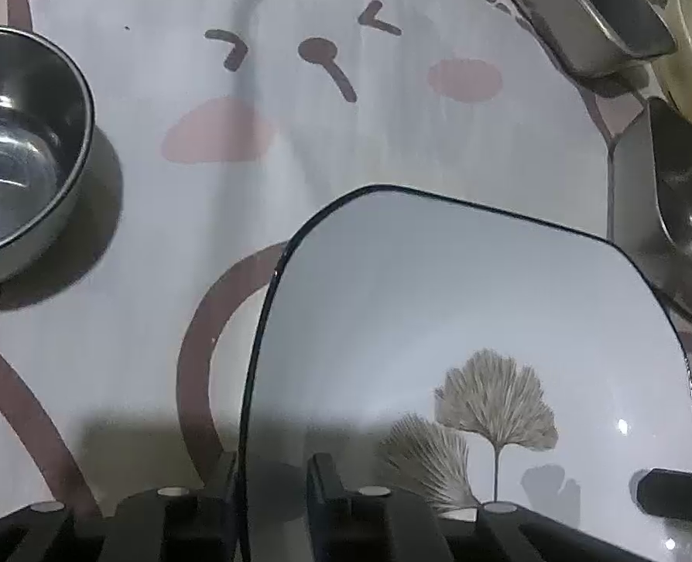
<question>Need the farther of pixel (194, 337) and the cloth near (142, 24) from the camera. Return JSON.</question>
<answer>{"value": "cloth near (142, 24)"}</answer>
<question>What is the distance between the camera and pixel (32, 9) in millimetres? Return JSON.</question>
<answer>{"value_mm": 201}</answer>
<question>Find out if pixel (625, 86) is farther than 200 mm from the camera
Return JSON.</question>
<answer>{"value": true}</answer>
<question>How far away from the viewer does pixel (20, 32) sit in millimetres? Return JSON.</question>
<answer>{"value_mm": 148}</answer>
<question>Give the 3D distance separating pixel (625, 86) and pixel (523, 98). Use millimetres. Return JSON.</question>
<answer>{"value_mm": 122}</answer>
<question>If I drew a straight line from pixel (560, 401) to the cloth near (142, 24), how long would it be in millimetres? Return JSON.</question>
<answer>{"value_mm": 229}</answer>
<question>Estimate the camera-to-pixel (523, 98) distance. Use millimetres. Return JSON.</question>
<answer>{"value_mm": 297}</answer>
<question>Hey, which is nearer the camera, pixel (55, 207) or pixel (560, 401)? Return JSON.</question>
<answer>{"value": "pixel (55, 207)"}</answer>
